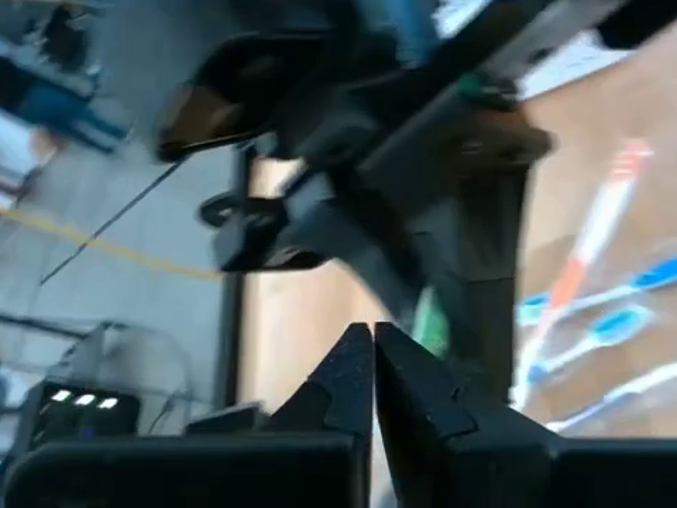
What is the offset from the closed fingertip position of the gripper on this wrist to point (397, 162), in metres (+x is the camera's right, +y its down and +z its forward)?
(0.008, -0.044, 0.009)

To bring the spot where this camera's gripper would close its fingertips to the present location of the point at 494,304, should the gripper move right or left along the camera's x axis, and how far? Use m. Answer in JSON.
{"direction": "right", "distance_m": 0.035}

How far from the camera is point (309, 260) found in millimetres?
222

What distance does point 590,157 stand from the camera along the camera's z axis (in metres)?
0.30

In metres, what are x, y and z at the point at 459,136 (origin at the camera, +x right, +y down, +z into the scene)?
(0.030, -0.029, 0.114)

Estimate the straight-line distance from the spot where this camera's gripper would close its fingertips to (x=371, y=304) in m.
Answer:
0.28

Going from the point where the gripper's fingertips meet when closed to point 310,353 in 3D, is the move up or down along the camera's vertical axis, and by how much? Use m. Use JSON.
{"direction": "down", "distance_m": 0.070}

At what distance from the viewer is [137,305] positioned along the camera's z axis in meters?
2.78

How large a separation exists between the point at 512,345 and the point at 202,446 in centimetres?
10.9

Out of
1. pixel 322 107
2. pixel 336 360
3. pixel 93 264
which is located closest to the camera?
pixel 336 360

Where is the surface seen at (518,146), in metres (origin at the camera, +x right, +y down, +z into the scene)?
(0.049, -0.029, 0.125)

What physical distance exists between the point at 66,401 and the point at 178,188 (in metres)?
1.45

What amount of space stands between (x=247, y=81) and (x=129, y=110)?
3.2 cm

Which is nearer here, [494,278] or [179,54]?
[179,54]

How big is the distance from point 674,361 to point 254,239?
0.22m

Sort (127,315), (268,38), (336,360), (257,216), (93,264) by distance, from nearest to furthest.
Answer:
(336,360)
(268,38)
(257,216)
(127,315)
(93,264)

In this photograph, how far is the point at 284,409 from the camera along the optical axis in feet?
0.21

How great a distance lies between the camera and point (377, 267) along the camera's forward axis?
13.7cm

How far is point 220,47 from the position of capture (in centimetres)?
10.2

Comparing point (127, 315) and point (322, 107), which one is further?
point (127, 315)

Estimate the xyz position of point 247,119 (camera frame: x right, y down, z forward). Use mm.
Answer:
(-27, -40, 134)

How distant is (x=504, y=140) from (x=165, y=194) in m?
3.25

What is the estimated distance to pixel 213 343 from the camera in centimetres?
207.8

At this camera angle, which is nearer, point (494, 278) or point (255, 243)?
point (494, 278)

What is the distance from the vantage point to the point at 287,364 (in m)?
0.43

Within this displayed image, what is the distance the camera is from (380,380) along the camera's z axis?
91 millimetres

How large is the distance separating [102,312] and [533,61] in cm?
349.2
